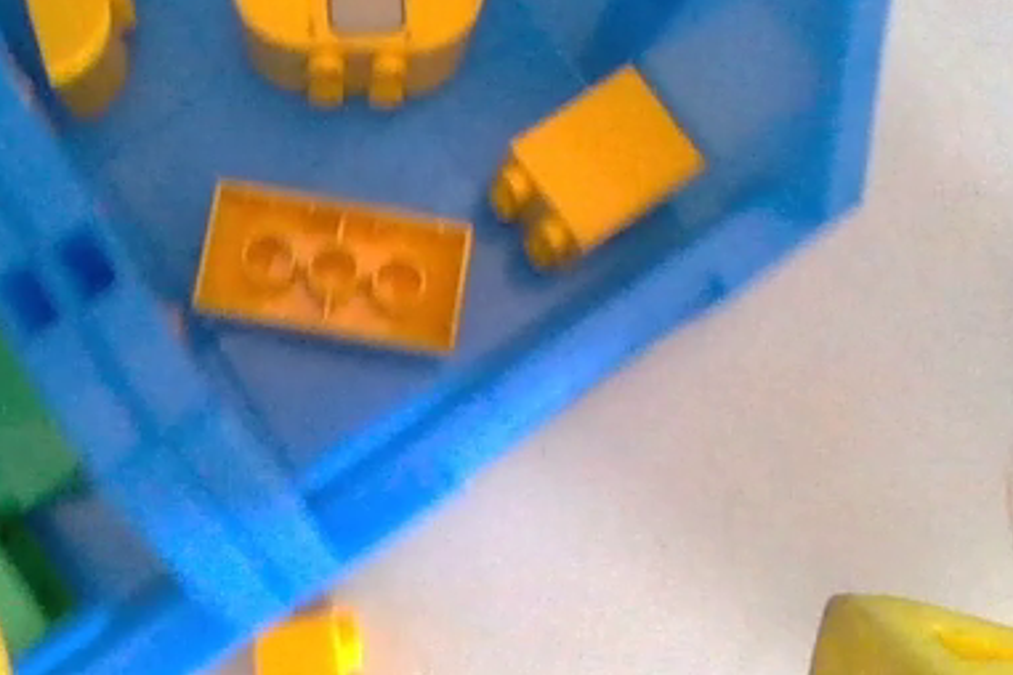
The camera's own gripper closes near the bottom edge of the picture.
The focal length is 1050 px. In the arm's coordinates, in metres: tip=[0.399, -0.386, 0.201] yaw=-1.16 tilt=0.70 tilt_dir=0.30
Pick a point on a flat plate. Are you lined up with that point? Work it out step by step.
Flat plate: pixel (333, 267)
Spot straight below the gripper: (348, 576)
Error right in the picture: about -0.004 m
Error up in the picture: about 0.074 m
Picture right, in the arm's axes = (cos(yaw), sin(yaw)) = (cos(-1.16), sin(-1.16)) = (0.399, -0.917)
Picture up, in the arm's axes = (-sin(yaw), cos(yaw)) = (0.917, 0.399)
Move = error right * picture right + error up * picture up = -0.004 * (0.399, -0.917) + 0.074 * (0.917, 0.399) = (0.066, 0.033) m
New position = tip + move = (0.399, -0.386) + (0.066, 0.033) = (0.465, -0.353) m
Distance to move = sqrt(0.066^2 + 0.033^2) = 0.074 m
Lined up (within 0.02 m)? 0.074 >= 0.02, so no
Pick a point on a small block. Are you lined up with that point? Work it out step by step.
Small block: pixel (599, 160)
Spot straight below the gripper: (348, 576)
Error right in the picture: about 0.060 m
Error up in the picture: about 0.097 m
Picture right, in the arm's axes = (cos(yaw), sin(yaw)) = (cos(-1.16), sin(-1.16)) = (0.399, -0.917)
Picture up, in the arm's axes = (-sin(yaw), cos(yaw)) = (0.917, 0.399)
Move = error right * picture right + error up * picture up = 0.060 * (0.399, -0.917) + 0.097 * (0.917, 0.399) = (0.113, -0.016) m
New position = tip + move = (0.399, -0.386) + (0.113, -0.016) = (0.512, -0.402) m
Distance to move = sqrt(0.113^2 + (-0.016)^2) = 0.114 m
Lined up (within 0.02 m)? 0.114 >= 0.02, so no
